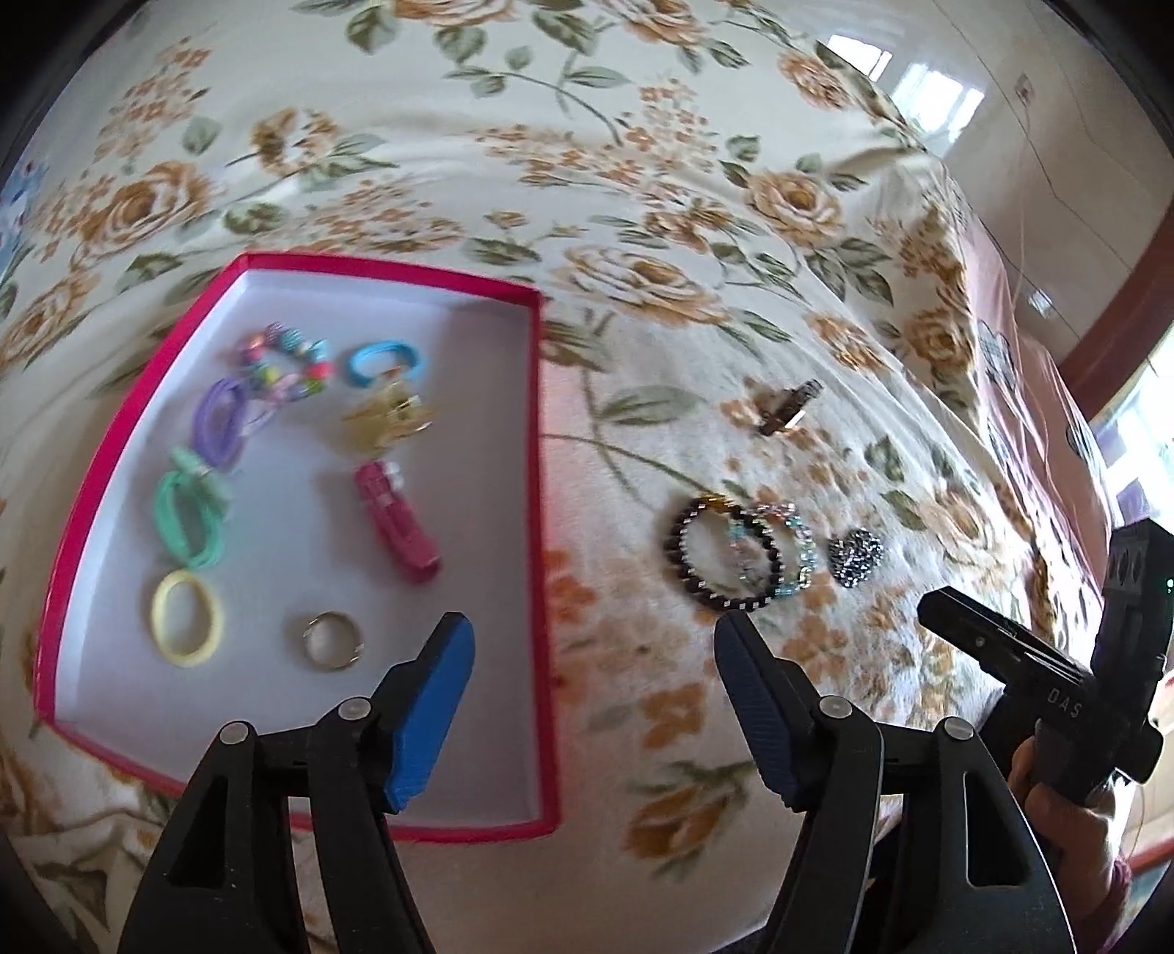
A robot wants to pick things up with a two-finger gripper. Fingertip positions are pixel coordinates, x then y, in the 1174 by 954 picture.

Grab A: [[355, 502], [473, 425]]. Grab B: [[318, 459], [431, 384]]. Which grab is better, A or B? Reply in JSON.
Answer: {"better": "B", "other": "slips"}

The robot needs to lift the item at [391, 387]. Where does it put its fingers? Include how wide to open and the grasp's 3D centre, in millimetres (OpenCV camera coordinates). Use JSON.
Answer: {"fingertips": [[329, 417], [451, 437]], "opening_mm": 62, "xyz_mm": [-97, -36, 195]}

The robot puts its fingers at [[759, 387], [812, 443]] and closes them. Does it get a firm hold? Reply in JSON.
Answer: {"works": true}

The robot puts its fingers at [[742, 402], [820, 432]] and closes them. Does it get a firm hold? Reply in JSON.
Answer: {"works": true}

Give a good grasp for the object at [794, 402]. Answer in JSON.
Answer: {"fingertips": [[768, 399], [801, 434]]}

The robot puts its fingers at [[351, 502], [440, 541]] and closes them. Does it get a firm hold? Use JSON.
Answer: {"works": false, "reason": "slips"}

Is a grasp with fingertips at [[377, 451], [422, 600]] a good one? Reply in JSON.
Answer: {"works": false, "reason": "blocked"}

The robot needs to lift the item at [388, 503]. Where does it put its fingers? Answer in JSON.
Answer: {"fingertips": [[351, 536], [436, 506]]}

